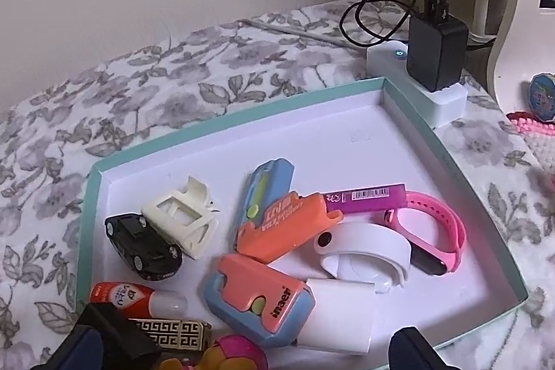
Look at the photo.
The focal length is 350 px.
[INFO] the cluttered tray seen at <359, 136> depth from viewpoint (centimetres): 29.0
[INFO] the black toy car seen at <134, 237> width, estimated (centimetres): 3.2
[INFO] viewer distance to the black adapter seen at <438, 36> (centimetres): 21.8
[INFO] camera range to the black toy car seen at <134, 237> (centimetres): 24.6
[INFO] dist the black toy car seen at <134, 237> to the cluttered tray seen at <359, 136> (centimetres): 20.9
